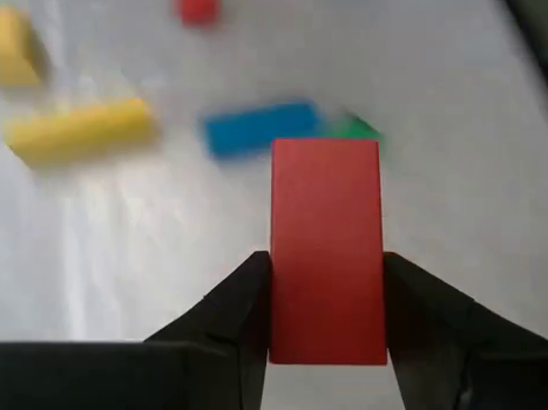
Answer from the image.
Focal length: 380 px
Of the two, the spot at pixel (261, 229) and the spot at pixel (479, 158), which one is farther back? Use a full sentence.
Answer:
Of the spot at pixel (261, 229) and the spot at pixel (479, 158), the one sitting further away is the spot at pixel (479, 158).
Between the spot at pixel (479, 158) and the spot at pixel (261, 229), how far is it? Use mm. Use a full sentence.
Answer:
A straight line from the spot at pixel (261, 229) to the spot at pixel (479, 158) would be 170 millimeters long.
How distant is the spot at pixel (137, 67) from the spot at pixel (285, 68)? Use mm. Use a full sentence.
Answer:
Measured in 3D, the distance from the spot at pixel (285, 68) to the spot at pixel (137, 67) is 102 millimeters.
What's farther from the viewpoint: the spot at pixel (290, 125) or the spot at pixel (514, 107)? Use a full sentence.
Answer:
Between the spot at pixel (514, 107) and the spot at pixel (290, 125), the one that lies farther from the camera is the spot at pixel (514, 107).
